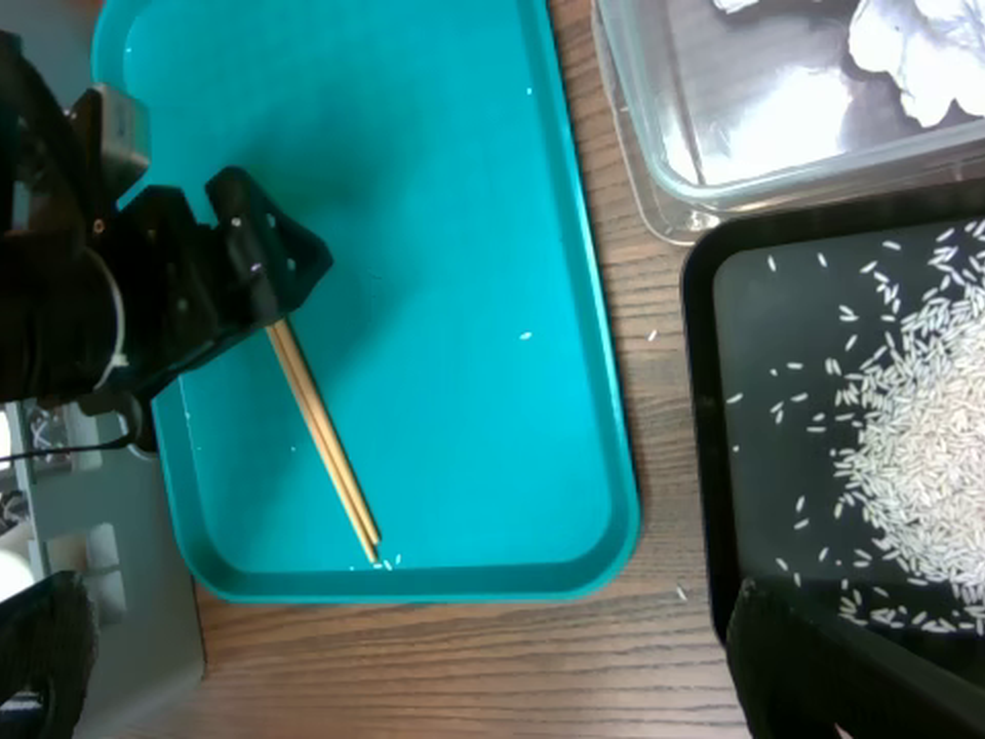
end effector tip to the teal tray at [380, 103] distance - 0.322 metres
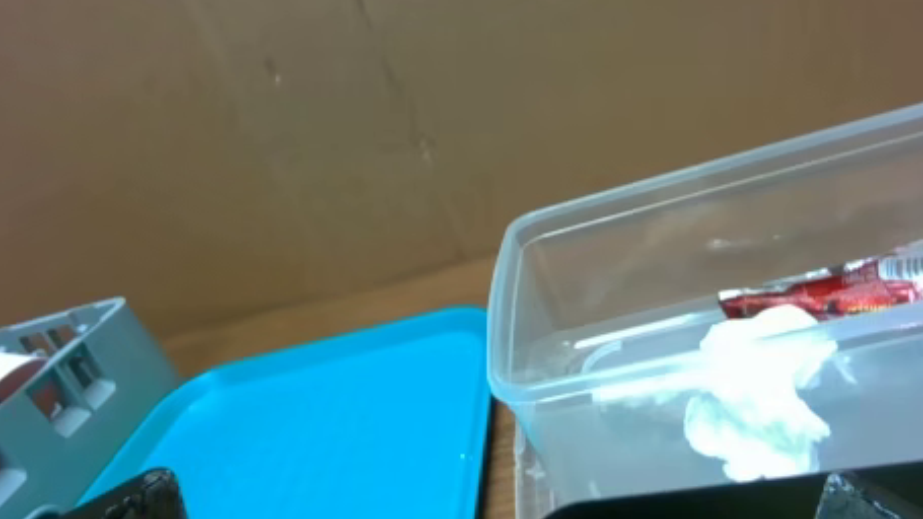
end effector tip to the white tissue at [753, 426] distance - 0.205 metres
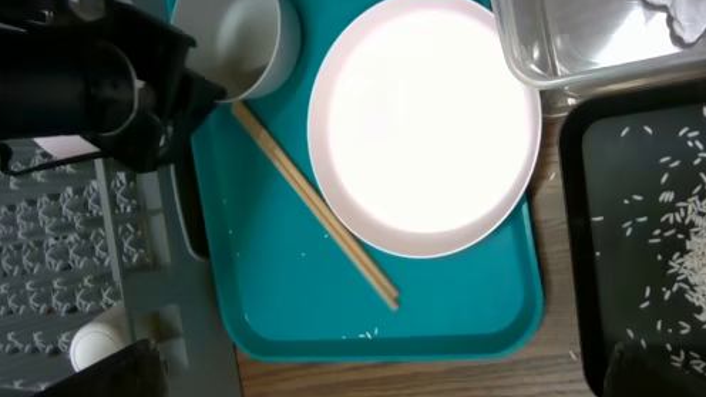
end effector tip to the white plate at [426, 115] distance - 0.272 metres
